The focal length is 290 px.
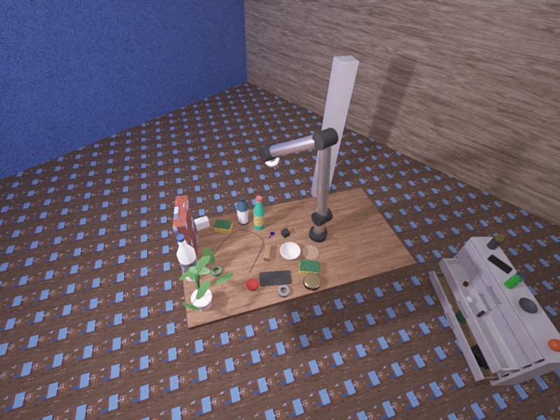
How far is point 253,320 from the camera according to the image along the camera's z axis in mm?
2186

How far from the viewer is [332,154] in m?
2.68

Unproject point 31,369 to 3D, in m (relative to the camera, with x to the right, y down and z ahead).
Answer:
(-1.642, 1.055, 1.904)

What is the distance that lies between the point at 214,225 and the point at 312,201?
61.5 centimetres

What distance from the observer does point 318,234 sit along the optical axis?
5.119ft

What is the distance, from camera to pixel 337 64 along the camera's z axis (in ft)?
6.89

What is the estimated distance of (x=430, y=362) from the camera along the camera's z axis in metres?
2.04

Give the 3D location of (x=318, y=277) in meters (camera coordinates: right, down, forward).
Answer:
(0.185, 0.327, 1.398)

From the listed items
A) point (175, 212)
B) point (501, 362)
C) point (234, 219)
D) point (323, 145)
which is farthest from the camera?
point (501, 362)

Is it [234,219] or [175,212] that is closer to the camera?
[175,212]

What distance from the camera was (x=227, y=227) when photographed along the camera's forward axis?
1578 mm

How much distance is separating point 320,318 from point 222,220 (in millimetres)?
1171

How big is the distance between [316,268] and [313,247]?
154 millimetres

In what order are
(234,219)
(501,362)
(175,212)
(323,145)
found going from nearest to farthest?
(323,145) < (175,212) < (234,219) < (501,362)

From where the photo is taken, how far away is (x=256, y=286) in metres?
1.35

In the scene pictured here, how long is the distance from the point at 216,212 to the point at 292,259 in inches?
64.35

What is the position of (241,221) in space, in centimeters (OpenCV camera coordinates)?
(-21.4, 6.5, 162.1)

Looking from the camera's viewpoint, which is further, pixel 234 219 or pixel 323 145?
pixel 234 219

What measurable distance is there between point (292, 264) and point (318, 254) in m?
0.15

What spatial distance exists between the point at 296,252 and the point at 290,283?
0.590ft

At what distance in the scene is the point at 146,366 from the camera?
1947mm

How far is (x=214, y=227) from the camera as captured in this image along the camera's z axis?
1.58 meters
